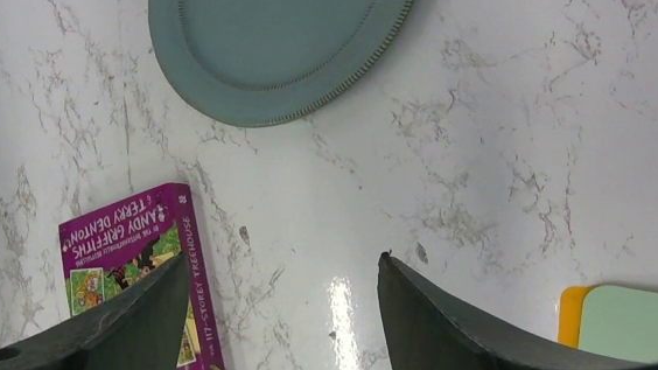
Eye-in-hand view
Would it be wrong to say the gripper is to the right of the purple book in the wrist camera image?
no
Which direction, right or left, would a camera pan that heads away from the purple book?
right
